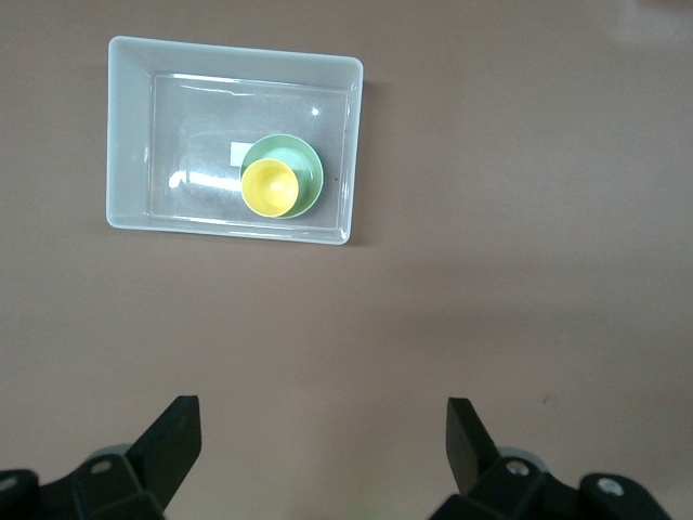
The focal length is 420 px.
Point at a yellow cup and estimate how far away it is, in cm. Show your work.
Pixel: (267, 181)
Edges: (270, 159), (270, 217)
Size in the image = 217 − 159 = 58 px
Physical size ≈ 7.9 cm
Depth = focal length × physical size ÷ size in the image = 420 × 7.9 ÷ 58 = 57.2 cm
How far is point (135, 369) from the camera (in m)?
0.670
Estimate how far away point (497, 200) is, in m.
0.661
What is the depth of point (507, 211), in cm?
66.3
